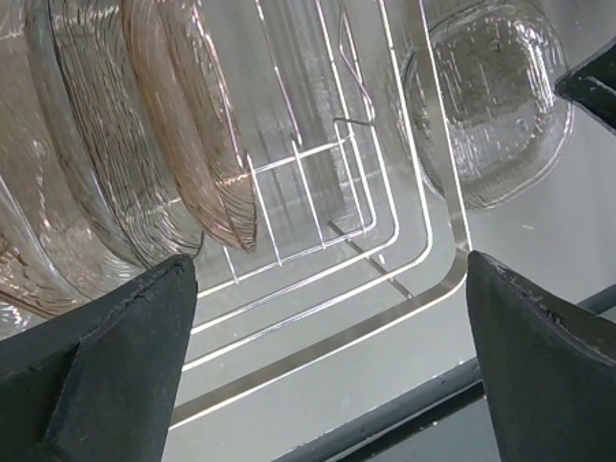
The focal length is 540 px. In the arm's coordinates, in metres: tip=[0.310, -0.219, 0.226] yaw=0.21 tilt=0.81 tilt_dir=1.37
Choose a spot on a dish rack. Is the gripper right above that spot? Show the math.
Dish rack: pixel (313, 12)
Going straight down, the gripper lands at: (208, 184)
Offset right in the picture ≈ 0.071 m
Offset up in the picture ≈ 0.109 m
Picture right, in the arm's axes = (cos(yaw), sin(yaw)) = (cos(0.21), sin(0.21)) = (0.978, 0.208)
Picture up, in the arm's axes = (-sin(yaw), cos(yaw)) = (-0.208, 0.978)
Move = offset right × picture right + offset up × picture up = 0.071 × (0.978, 0.208) + 0.109 × (-0.208, 0.978) = (0.047, 0.121) m
Target = tip + move = (0.310, -0.219) + (0.047, 0.121) = (0.357, -0.098) m
Length of the move = √(0.047² + 0.121²) = 0.130 m
Lined up (within 0.02 m)? 0.130 ≥ 0.02, so no
